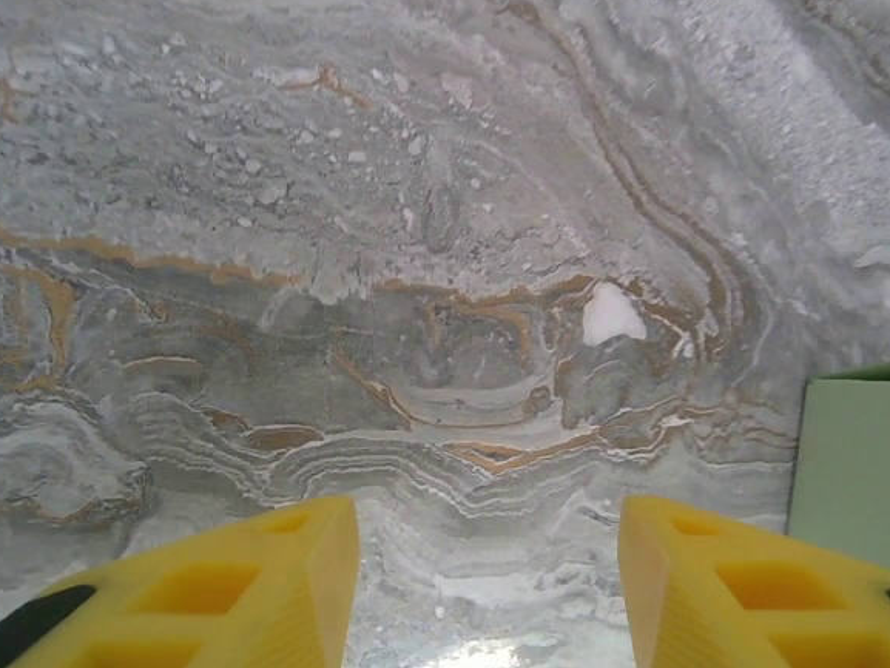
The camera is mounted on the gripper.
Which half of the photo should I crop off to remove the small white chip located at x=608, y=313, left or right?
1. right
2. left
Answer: 1
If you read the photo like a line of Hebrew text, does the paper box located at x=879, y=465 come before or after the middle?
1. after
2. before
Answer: 2
